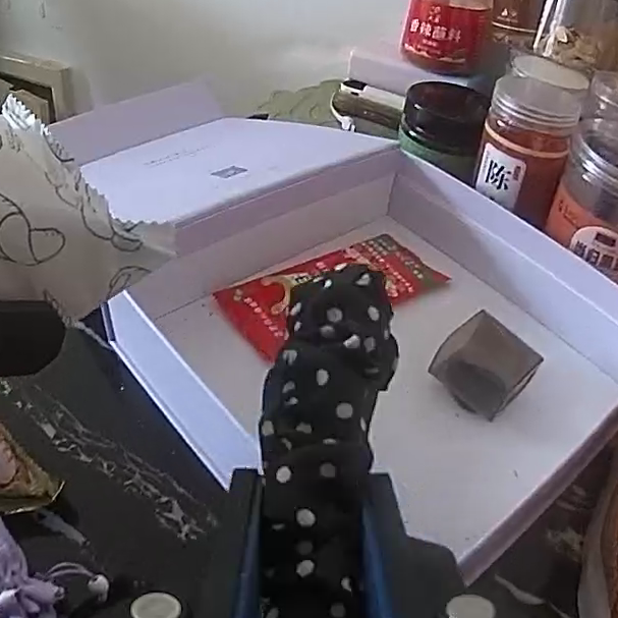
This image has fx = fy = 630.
Input: would the small dark cube @ 485,374 travel farther from the camera or closer to it on its way to the black polka-dot scrunchie?
Output: closer
Input: which direction does the black polka-dot scrunchie need to be dragged to reach the small dark cube @ 485,374, right or left?
Output: right
Input: Considering the gripper fingers open to 2.2 cm, is the small dark cube @ 485,374 too wide to fit between them? Answer yes or no.
Output: yes
Input: What horizontal direction, left or right, takes the red sachet to the small dark cube @ 485,374 in this picture?
Output: right
Input: Please state whether the red sachet is down or up from the black polka-dot scrunchie in the image frame.
Output: up
Input: Would a robot that picked up the black polka-dot scrunchie and carried it to the red sachet need to move it farther from the camera or closer to the camera?
Output: farther
